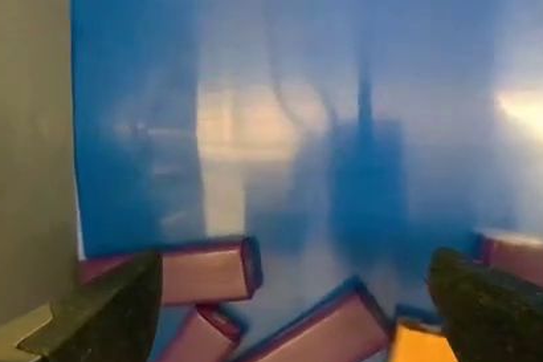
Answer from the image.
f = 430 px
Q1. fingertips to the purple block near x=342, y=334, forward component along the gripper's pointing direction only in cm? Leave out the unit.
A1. 4.4

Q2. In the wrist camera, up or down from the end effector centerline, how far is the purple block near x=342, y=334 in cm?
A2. down 5.5

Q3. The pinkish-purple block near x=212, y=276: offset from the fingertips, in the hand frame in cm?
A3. left 3.1; down 3.8; forward 5.9

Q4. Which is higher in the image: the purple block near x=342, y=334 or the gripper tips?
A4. the gripper tips

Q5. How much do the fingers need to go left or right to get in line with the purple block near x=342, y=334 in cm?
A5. right 2.1

